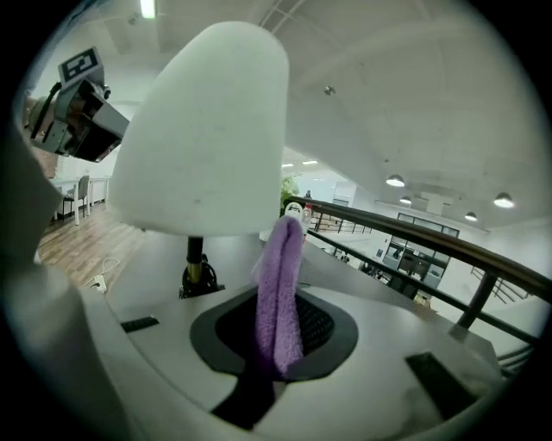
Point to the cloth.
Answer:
(279, 293)

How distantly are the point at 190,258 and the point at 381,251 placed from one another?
7889 mm

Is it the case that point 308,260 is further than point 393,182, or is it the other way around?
point 393,182

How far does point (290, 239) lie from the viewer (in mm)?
99

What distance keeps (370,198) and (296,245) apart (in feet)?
21.59

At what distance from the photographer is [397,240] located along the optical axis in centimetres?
501.7

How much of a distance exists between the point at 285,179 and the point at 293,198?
527 millimetres

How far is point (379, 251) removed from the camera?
555.3 centimetres

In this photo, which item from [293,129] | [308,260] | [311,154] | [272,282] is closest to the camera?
[272,282]

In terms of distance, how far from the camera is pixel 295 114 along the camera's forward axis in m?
2.30

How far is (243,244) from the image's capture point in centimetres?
53.5

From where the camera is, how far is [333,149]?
304.4 centimetres

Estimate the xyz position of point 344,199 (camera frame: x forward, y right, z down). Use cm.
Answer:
(506.3, 282.9, -77.5)

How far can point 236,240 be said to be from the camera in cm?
55.1

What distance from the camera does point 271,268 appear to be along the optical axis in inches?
3.42

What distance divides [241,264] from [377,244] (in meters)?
7.31

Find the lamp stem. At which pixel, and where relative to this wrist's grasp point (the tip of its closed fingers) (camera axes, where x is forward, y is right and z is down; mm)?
(196,258), offset (19, -82, -8)

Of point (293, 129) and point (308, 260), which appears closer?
point (308, 260)

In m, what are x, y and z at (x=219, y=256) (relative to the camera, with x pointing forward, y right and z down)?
(0.399, -0.190, 0.127)
